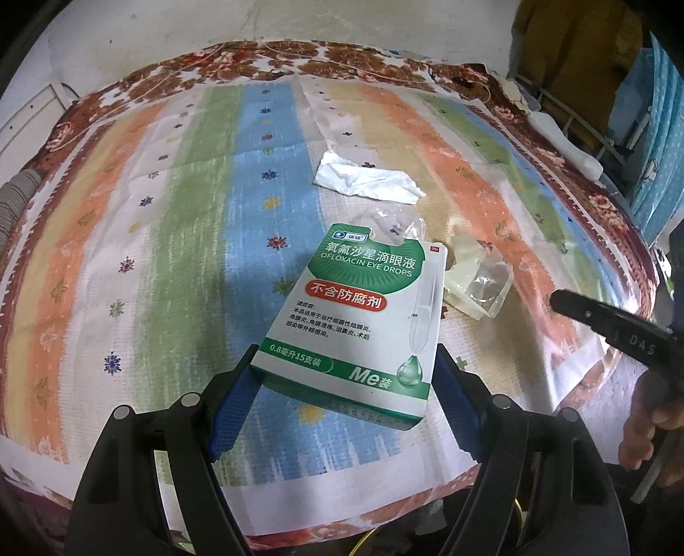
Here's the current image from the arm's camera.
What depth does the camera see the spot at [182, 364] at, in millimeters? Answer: 187 mm.
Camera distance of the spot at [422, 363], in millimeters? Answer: 95 mm.
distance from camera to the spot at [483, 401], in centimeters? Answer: 7 cm.
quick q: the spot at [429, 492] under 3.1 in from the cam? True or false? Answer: False.
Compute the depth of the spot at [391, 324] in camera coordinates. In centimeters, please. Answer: 11 cm.
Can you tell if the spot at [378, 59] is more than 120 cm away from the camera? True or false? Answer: False.
